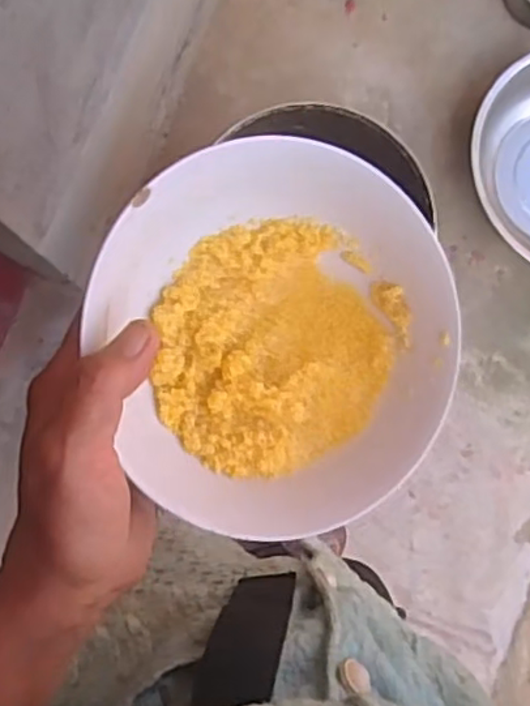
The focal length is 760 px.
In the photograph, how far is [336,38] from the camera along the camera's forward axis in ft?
3.889

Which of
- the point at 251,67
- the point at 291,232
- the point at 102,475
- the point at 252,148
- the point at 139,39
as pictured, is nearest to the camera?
the point at 102,475

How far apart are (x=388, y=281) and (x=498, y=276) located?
36.93 inches

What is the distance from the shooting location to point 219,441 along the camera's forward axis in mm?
321

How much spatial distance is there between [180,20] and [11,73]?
523 mm

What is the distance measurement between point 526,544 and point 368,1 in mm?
913

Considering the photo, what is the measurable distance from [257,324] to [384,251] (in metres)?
0.065

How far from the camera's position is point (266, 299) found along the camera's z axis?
0.339 meters

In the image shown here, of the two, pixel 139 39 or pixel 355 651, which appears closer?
pixel 355 651

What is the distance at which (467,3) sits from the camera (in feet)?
3.968

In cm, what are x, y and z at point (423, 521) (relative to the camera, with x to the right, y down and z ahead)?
(24.6, 26.0, 119.5)

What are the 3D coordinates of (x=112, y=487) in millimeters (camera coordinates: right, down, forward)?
(-54, 47, 271)

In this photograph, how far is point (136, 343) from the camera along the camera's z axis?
0.889 feet

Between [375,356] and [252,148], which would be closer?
[252,148]

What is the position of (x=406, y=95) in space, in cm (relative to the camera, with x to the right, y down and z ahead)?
(22.8, -41.4, 119.6)

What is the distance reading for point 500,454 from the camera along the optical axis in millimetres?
1226

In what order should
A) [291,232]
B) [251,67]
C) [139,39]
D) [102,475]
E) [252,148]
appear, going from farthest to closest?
[251,67]
[139,39]
[291,232]
[252,148]
[102,475]

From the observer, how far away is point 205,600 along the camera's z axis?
1.391 ft

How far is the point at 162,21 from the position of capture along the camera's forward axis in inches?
36.19

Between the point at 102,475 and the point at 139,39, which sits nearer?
the point at 102,475

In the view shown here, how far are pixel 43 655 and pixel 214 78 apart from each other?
1052mm

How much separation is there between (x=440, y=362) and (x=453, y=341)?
11mm

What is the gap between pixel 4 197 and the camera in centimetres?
63.8
